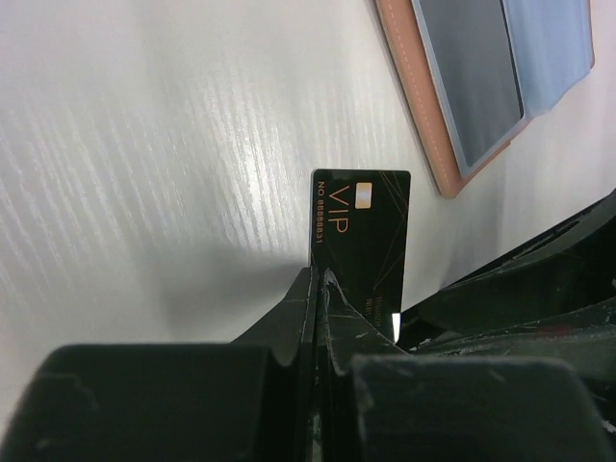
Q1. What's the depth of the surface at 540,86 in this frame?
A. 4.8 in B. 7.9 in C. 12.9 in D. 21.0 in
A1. B

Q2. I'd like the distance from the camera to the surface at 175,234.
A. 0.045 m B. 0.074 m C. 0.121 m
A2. C

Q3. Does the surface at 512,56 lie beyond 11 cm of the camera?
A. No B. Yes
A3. B

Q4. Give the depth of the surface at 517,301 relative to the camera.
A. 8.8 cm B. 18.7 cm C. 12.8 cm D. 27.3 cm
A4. B

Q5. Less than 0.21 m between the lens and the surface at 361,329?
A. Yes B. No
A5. A

